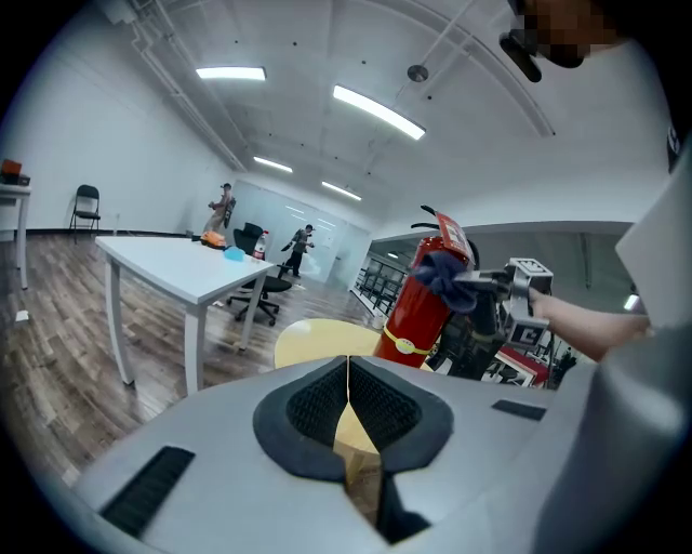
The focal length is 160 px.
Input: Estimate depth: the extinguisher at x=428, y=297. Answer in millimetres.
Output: about 341 millimetres
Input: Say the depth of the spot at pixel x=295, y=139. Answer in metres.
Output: about 3.699 metres
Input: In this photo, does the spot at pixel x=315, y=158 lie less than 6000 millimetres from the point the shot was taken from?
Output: yes
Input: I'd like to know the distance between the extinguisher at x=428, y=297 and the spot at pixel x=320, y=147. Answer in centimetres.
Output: about 522.8 centimetres
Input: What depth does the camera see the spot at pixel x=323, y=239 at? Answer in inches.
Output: about 206.7 inches
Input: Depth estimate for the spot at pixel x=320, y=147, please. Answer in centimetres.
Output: about 389.9 centimetres
